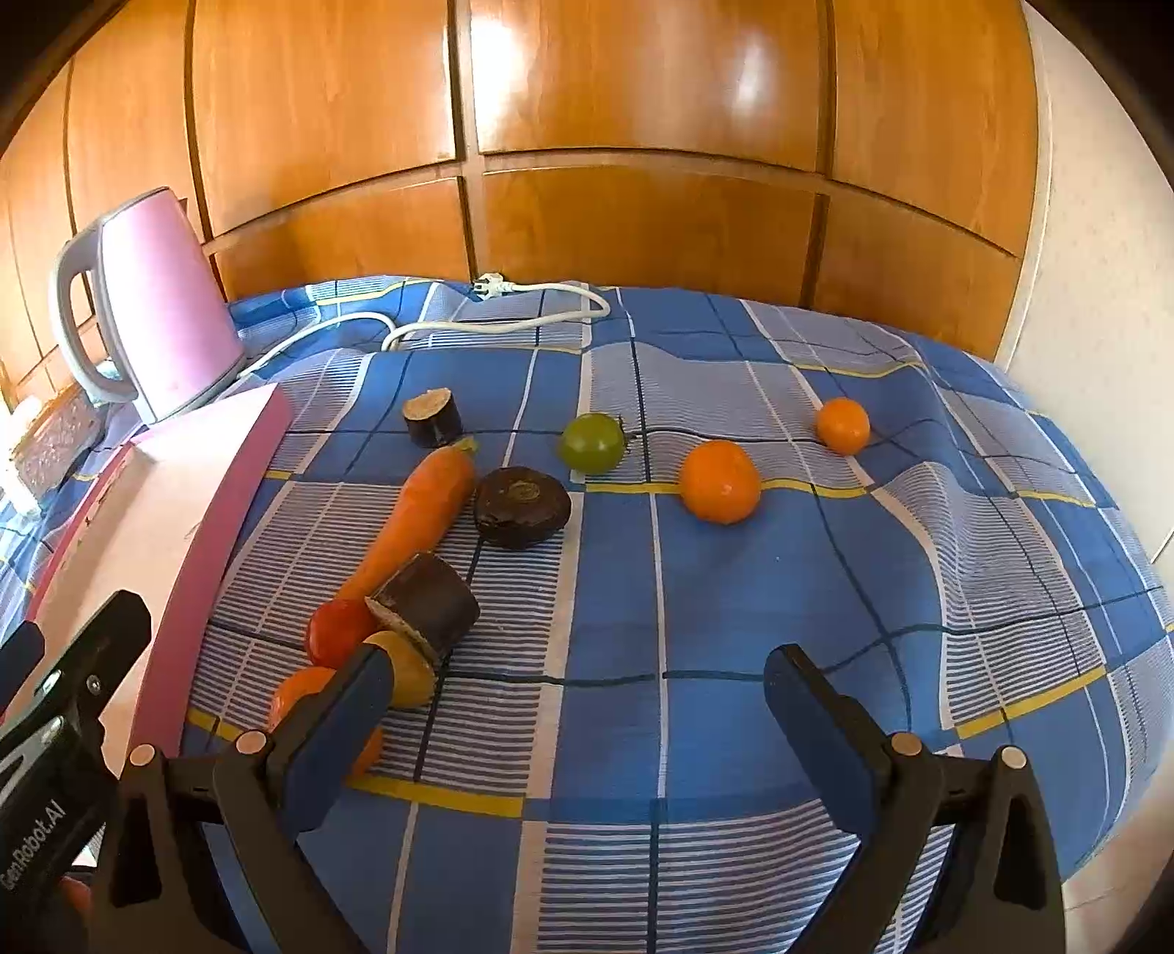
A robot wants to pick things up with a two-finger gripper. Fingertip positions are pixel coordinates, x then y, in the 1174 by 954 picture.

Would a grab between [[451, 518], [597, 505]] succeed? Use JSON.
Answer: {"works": false, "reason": "blocked"}

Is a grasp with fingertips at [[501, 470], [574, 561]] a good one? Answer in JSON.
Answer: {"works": true}

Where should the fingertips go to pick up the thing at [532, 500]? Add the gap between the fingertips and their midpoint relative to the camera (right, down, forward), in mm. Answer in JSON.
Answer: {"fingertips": [[462, 546], [574, 492]], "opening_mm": 60, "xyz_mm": [-26, 3, 208]}

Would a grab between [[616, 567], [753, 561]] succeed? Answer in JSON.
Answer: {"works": false, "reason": "misses"}

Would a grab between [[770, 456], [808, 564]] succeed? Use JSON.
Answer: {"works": false, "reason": "misses"}

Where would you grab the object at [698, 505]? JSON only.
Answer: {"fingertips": [[655, 481], [777, 512]]}

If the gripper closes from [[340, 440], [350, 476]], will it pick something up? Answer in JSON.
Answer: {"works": false, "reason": "misses"}

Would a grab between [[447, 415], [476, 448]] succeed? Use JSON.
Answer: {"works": false, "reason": "finger_hits_object"}

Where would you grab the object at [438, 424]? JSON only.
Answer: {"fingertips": [[391, 434], [475, 411]]}

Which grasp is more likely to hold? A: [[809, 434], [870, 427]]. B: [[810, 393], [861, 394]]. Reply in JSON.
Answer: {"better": "A", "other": "misses"}

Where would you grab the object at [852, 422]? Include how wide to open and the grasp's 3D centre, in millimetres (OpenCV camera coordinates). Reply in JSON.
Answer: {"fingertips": [[791, 424], [883, 432]], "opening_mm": 74, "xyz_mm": [169, -54, 251]}

